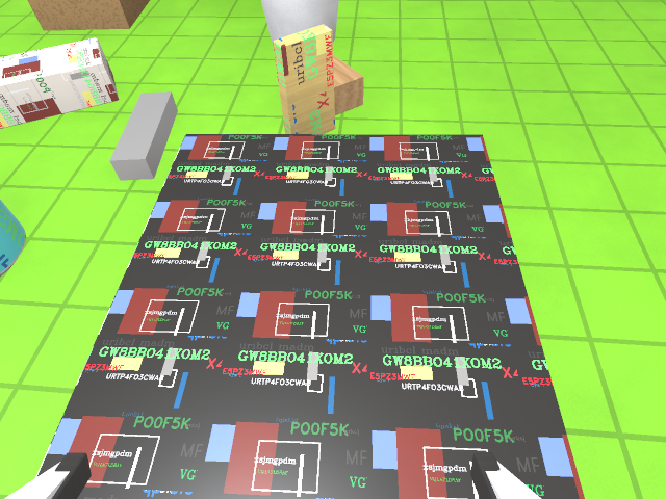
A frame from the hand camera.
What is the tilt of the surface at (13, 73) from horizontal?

0°

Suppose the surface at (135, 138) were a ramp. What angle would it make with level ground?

0°

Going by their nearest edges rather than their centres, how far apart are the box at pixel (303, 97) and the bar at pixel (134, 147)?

3.0 inches

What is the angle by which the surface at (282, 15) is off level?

83°

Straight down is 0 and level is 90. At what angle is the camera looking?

40°

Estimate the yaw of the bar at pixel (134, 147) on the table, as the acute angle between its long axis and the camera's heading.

1°

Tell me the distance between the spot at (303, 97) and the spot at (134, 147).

4.0 inches

